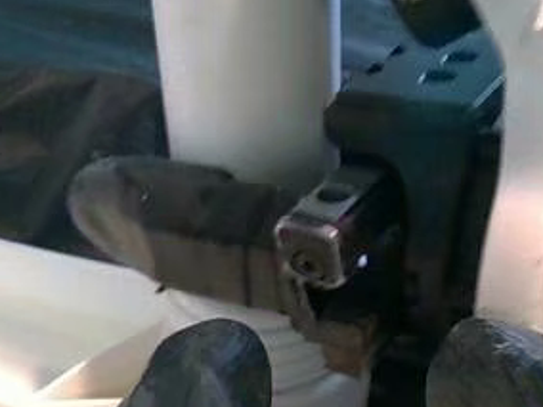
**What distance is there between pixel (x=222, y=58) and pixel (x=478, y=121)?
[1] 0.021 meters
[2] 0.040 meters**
[2]

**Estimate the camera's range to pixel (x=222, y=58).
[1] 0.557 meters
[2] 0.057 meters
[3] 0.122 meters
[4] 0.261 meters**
[3]

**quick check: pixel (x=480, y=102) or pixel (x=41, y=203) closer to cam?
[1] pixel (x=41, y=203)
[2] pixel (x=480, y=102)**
[2]

